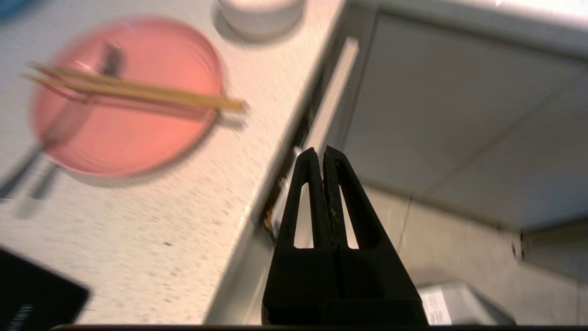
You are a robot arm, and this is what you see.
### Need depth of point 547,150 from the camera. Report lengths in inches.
24.8 inches.

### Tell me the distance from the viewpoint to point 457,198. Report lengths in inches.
38.0 inches.

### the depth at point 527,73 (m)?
0.474 metres.

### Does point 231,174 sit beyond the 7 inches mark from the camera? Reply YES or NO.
YES.

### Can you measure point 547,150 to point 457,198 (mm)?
361 millimetres.

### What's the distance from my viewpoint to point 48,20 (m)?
0.448 metres.

